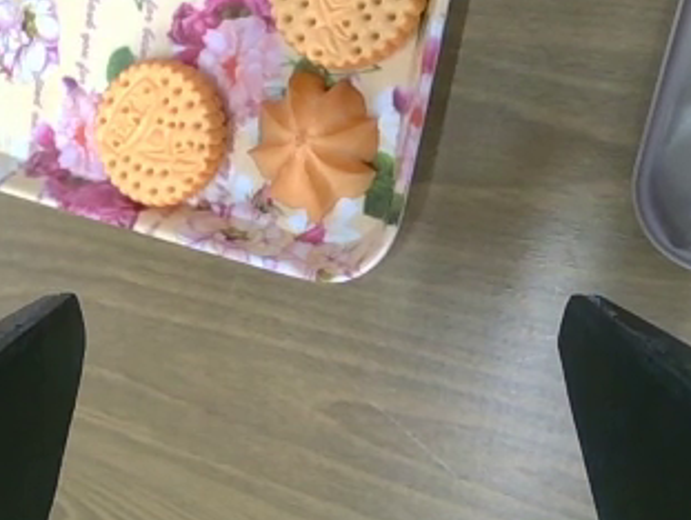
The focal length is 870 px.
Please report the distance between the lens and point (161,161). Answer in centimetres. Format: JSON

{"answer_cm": 28.1}

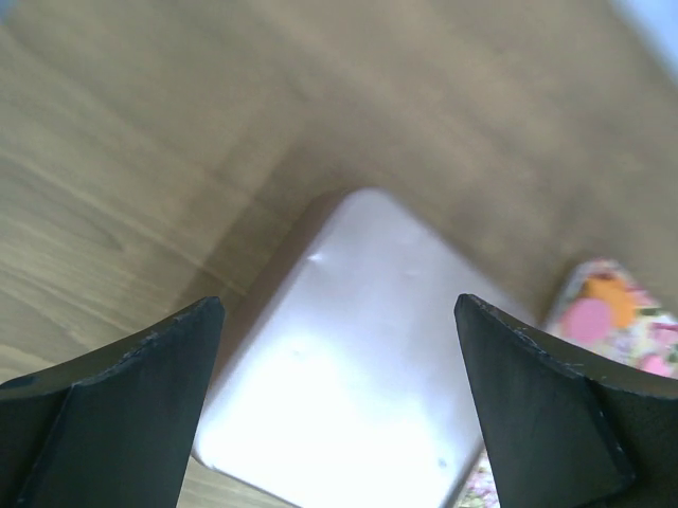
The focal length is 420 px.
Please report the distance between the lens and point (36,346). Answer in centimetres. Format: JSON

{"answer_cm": 24.4}

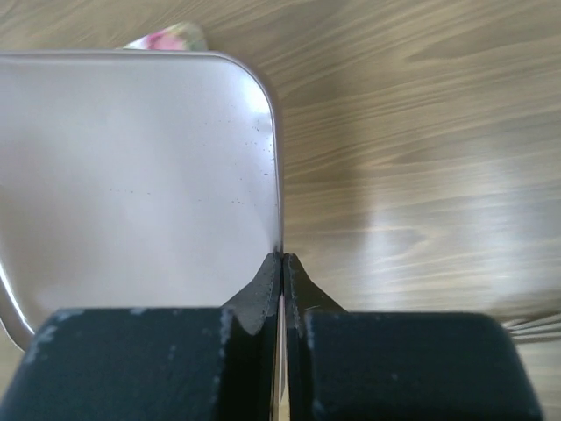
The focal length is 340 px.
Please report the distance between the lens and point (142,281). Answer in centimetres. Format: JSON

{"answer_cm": 20.1}

